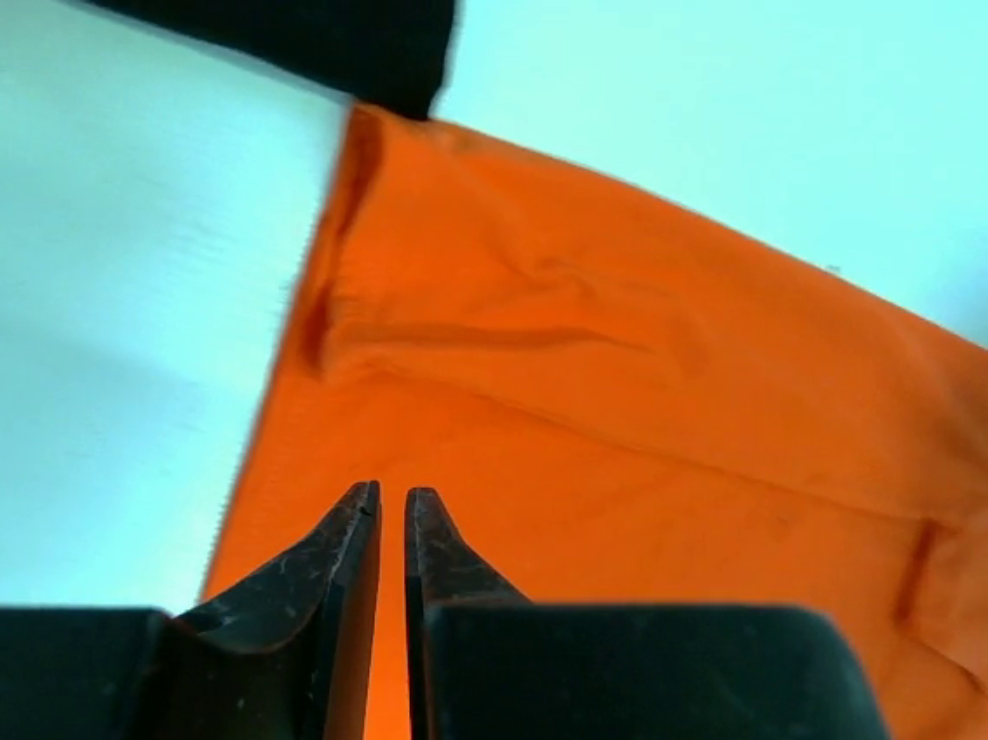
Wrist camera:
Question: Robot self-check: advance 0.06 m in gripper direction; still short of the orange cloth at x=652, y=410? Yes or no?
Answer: yes

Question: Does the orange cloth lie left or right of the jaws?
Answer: Right for the orange cloth.

